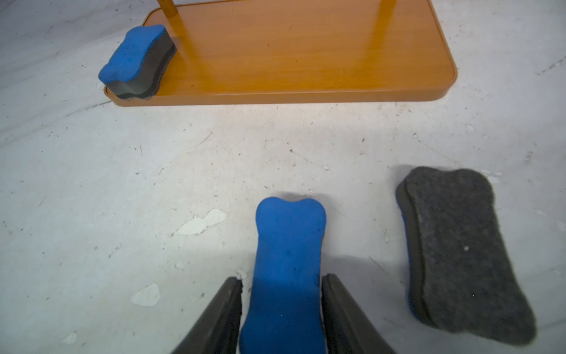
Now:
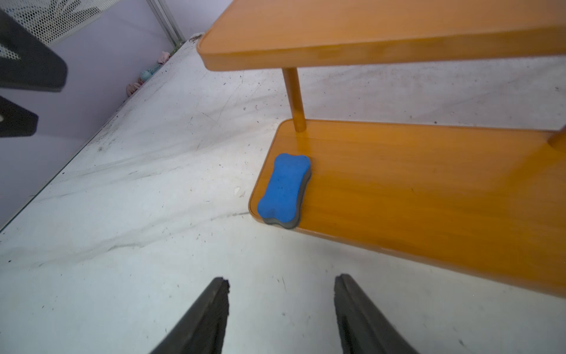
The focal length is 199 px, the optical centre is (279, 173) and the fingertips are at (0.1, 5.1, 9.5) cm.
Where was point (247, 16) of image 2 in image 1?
out of view
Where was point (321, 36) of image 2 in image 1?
out of view
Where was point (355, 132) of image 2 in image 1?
[225, 8]
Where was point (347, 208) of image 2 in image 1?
[206, 71]
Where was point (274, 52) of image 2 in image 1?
out of view
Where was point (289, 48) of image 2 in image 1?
out of view
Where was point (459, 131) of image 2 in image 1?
out of view
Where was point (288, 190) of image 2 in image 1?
[135, 54]
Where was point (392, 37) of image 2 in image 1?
out of view
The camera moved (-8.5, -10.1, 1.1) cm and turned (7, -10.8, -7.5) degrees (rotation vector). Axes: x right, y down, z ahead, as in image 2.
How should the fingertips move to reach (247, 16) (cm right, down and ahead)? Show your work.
Same point in image 1: out of view, so can't triangulate
Depth by eye ~ 13.6 cm
Right of the camera ~ -2.2 cm
Down from the camera ~ -10.0 cm
From the fingertips = (right, down, depth) - fingertips = (-2.2, -10.0, 13.6) - (0.1, 5.1, 9.5) = (-2.3, -15.1, 4.1) cm
Between the fingers? no
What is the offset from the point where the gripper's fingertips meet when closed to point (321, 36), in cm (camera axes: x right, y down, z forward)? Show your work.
Same point in image 1: out of view, so can't triangulate
Depth by eye ~ 9.8 cm
Right of the camera ~ 2.1 cm
Down from the camera ~ -6.3 cm
From the fingertips = (right, down, depth) - fingertips = (2.1, -6.3, 9.8) - (0.1, 5.1, 9.5) = (2.0, -11.4, 0.3) cm
Between the fingers? no
